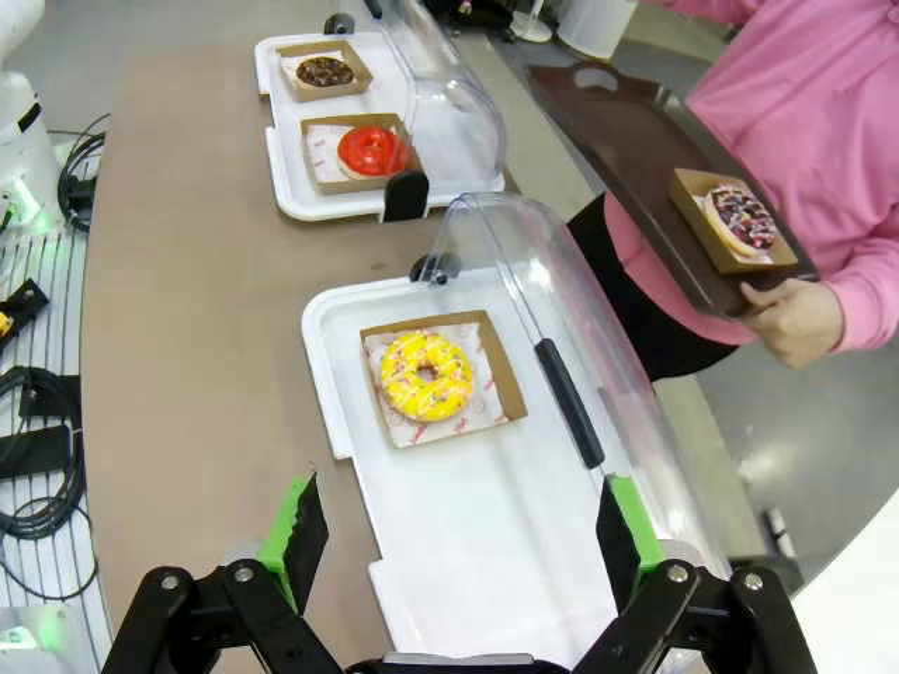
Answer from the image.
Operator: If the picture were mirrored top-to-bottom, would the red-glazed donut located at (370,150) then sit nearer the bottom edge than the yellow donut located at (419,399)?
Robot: yes
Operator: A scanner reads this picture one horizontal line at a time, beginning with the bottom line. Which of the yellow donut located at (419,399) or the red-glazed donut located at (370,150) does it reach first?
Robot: the yellow donut
